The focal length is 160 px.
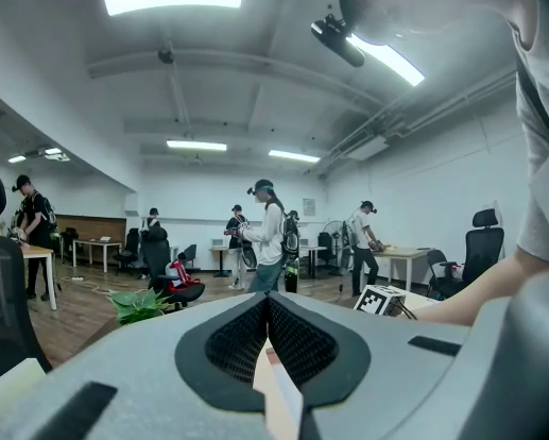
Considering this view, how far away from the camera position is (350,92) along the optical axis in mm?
2262

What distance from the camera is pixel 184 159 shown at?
371.0 centimetres

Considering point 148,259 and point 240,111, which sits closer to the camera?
point 148,259

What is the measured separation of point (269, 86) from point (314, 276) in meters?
4.08

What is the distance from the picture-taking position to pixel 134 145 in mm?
2904

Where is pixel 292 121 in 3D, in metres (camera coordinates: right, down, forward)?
(0.410, -2.094, 3.098)

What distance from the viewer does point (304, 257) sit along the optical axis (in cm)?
450.6

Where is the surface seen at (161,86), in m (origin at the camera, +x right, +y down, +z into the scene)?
(-1.879, -2.267, 1.850)

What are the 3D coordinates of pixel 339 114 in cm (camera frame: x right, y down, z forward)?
(135.8, -214.7, 282.6)

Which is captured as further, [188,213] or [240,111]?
[188,213]

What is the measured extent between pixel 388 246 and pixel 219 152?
4367 millimetres

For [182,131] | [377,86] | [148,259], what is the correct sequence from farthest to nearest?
1. [182,131]
2. [377,86]
3. [148,259]

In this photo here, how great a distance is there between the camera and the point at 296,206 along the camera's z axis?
4823 millimetres

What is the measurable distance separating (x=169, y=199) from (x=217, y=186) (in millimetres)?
1361

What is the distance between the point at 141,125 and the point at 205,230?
9.736ft

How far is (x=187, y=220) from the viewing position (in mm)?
3923

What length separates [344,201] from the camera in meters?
4.38

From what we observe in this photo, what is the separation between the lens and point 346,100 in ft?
7.50

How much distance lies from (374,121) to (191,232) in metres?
4.86

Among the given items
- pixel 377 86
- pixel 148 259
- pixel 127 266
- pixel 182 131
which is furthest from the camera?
pixel 127 266

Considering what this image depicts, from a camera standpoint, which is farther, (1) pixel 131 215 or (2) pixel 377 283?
(1) pixel 131 215

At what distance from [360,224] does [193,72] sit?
3547mm

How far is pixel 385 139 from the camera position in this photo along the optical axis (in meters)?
2.61
